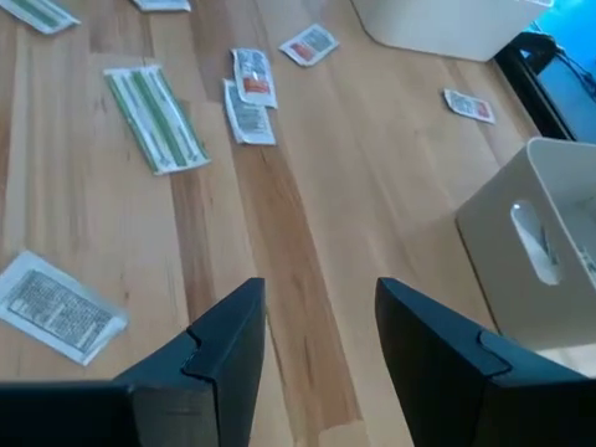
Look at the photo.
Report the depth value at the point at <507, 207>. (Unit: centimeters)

Around 28.0 cm.

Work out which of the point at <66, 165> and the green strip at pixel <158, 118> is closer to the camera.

The point at <66, 165> is closer to the camera.

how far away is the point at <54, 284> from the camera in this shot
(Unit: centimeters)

Somewhere near 19.9 cm.

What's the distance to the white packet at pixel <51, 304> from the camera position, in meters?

Looks like 0.194 m.

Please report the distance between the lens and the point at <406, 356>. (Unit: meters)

It's about 0.084 m away.

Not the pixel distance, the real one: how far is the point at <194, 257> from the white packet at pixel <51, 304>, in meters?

It comes to 0.076 m.

